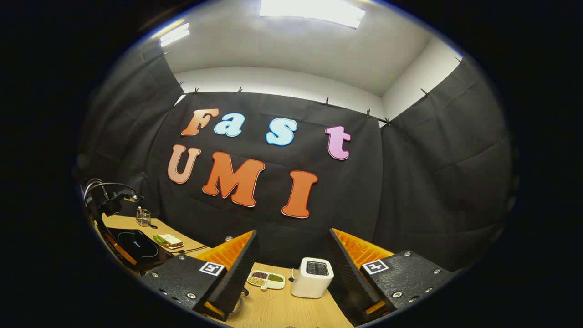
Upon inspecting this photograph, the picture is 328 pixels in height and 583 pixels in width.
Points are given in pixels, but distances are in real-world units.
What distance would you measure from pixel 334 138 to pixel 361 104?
1.506 metres

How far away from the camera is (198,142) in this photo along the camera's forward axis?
2.725 ft

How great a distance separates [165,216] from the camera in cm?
72.1

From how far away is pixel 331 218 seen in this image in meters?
0.756

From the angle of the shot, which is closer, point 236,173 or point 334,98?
point 236,173

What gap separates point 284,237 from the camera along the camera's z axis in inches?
28.79

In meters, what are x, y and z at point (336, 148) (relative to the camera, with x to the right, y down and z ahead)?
(0.280, -0.199, 0.841)

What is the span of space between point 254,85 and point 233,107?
1180mm

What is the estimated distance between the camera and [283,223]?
2.448ft

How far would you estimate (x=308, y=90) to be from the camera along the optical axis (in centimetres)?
171.2

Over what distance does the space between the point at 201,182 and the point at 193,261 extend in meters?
0.850

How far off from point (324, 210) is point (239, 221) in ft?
1.509

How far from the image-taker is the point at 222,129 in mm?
852

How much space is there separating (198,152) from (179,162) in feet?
0.567

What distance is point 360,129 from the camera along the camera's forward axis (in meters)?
0.893

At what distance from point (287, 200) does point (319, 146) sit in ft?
1.277

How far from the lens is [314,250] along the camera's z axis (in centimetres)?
72.0

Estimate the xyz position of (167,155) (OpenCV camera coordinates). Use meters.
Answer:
(-0.882, -0.191, 0.807)

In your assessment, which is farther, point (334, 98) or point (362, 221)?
point (334, 98)

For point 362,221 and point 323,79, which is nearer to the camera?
point 362,221

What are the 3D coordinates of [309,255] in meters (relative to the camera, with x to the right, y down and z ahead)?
(0.112, 0.476, 0.714)
